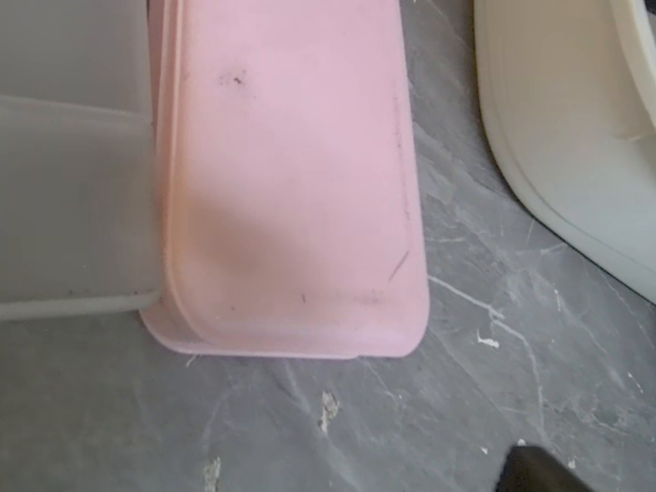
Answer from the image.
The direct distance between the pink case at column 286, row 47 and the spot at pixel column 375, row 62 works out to 4 cm.
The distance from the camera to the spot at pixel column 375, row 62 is 19 cm.
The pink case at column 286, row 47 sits 16 cm from the camera.
